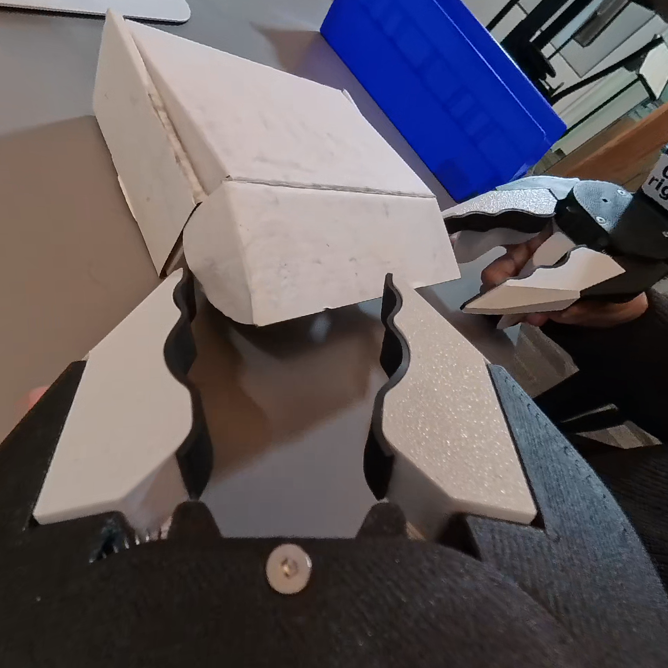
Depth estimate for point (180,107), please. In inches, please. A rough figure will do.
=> The depth is 5 in.
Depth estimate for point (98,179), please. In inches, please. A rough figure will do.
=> The depth is 7 in.
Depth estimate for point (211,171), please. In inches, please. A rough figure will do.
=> The depth is 5 in.
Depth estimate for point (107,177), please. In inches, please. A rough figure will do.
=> The depth is 7 in.
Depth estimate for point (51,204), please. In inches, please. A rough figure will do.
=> The depth is 6 in.
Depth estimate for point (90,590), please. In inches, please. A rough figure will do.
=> The depth is 2 in.
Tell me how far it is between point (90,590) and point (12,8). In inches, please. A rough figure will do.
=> Close to 11 in.
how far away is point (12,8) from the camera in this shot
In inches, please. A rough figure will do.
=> About 7 in.
